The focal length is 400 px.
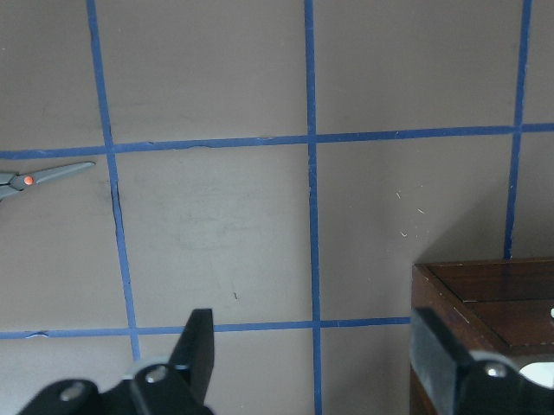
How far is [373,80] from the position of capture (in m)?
0.461

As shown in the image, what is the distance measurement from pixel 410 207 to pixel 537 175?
154 mm

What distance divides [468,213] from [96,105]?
46.5cm

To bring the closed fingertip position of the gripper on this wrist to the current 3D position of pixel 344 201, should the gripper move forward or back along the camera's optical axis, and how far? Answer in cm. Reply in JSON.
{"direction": "forward", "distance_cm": 32.6}

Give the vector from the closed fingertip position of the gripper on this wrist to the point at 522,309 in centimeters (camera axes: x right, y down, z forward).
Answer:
(22.5, 4.2, 23.0)

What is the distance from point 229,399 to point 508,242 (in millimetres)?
410

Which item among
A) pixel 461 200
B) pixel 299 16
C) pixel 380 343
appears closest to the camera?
pixel 299 16

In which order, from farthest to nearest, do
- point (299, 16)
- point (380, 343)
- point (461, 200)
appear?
point (380, 343), point (461, 200), point (299, 16)

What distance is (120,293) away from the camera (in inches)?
20.13

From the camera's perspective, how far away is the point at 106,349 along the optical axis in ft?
1.721

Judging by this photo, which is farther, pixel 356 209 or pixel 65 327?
pixel 65 327

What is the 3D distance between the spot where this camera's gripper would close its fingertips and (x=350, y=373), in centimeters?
40.5

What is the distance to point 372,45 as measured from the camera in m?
0.455

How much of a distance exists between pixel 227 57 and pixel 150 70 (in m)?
0.091

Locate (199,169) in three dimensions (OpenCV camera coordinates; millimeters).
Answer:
(-98, -45, 483)

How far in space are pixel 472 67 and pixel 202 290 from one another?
418 mm

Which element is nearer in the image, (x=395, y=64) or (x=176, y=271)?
(x=395, y=64)

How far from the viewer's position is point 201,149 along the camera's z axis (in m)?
0.479

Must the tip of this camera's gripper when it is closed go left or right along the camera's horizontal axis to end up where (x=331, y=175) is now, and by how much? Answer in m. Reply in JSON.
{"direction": "right", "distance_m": 0.050}

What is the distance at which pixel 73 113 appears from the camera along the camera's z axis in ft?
1.564

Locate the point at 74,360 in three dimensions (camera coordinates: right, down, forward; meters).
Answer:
(-0.273, 0.204, 0.528)

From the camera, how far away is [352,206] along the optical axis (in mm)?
487

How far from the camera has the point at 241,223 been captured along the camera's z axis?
0.493 meters

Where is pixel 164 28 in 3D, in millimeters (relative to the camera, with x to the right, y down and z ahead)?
(-134, -204, 458)

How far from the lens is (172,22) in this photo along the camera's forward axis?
457mm

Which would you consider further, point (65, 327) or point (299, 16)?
point (65, 327)

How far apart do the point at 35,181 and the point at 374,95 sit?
1.380ft
